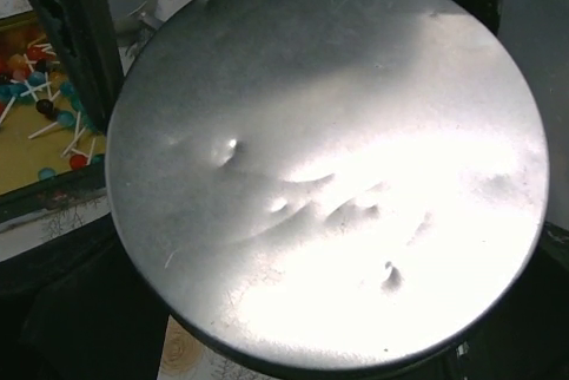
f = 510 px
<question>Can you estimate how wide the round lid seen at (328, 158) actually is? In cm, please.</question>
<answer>about 7.7 cm</answer>
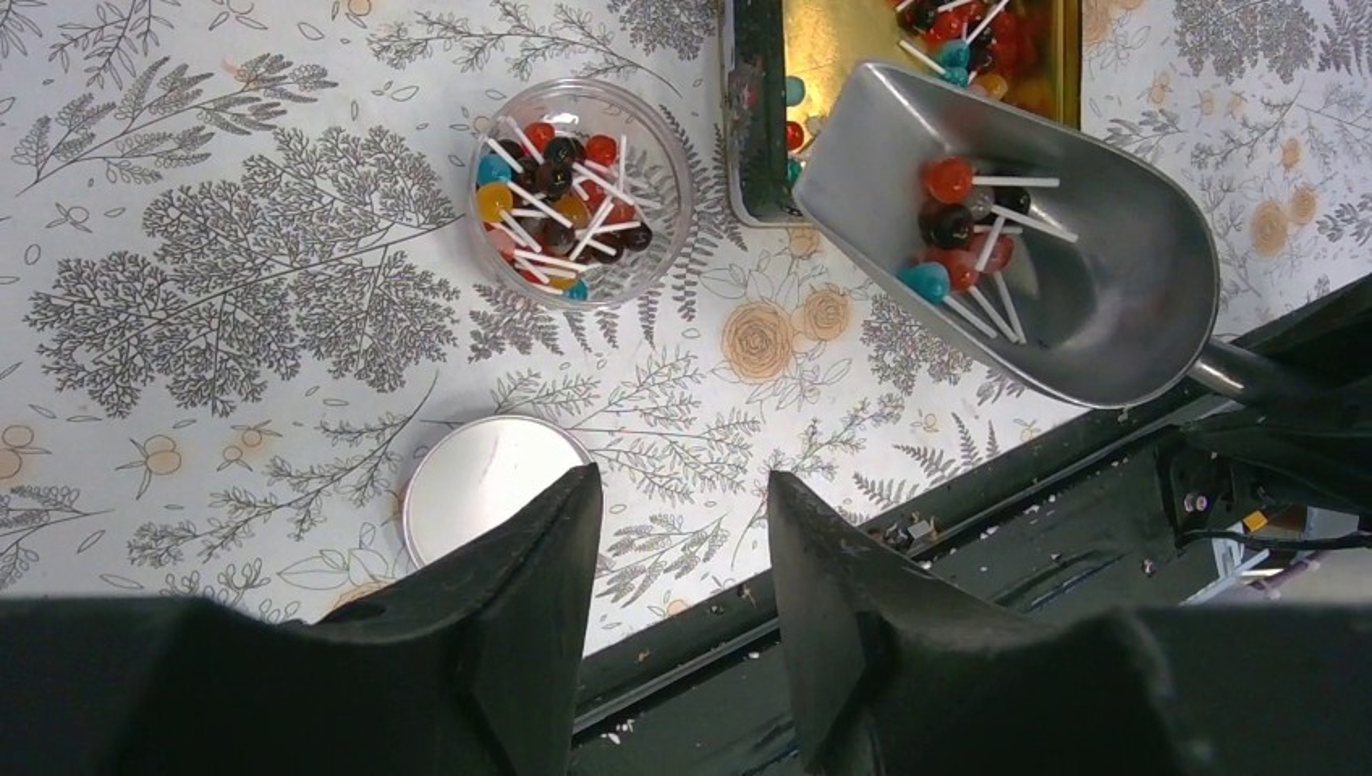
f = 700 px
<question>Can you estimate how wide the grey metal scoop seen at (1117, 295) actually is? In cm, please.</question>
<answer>about 7.7 cm</answer>
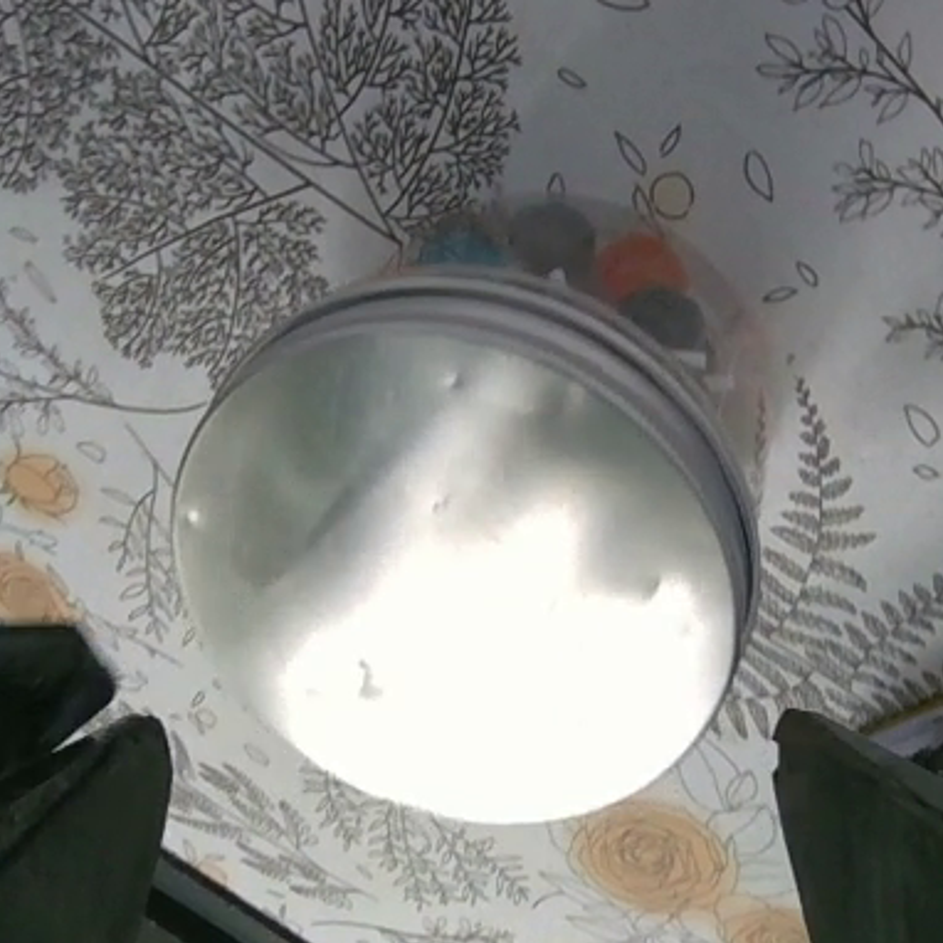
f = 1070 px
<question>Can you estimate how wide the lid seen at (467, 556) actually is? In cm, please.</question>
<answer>about 7.7 cm</answer>
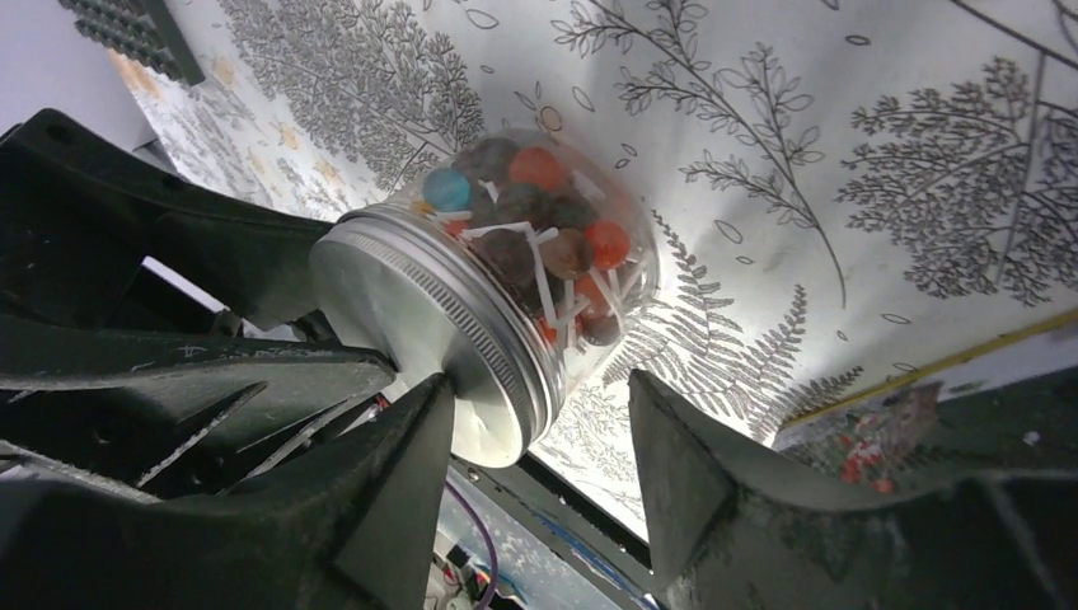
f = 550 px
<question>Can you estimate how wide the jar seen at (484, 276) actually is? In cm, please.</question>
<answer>about 7.4 cm</answer>
